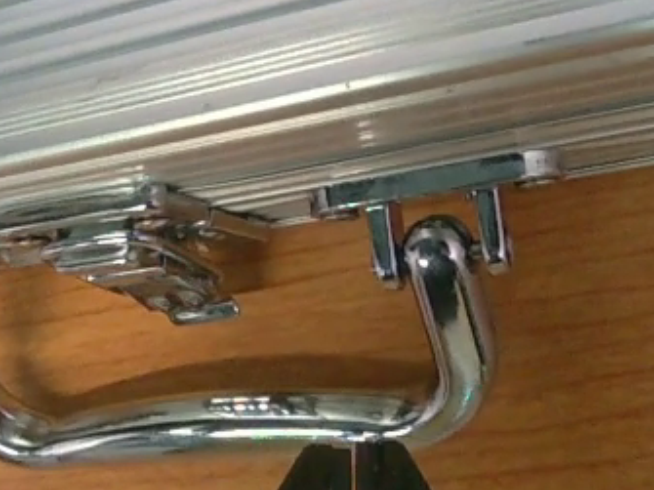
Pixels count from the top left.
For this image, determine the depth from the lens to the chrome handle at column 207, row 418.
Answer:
Maybe 134 millimeters.
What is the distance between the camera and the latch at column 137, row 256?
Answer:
The latch at column 137, row 256 sits about 108 millimeters away.
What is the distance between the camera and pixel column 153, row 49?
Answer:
Around 82 millimeters.
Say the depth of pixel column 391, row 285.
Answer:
It's roughly 107 millimeters from the lens.
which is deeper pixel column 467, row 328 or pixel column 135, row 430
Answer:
pixel column 135, row 430
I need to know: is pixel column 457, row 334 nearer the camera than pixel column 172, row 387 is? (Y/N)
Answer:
Y
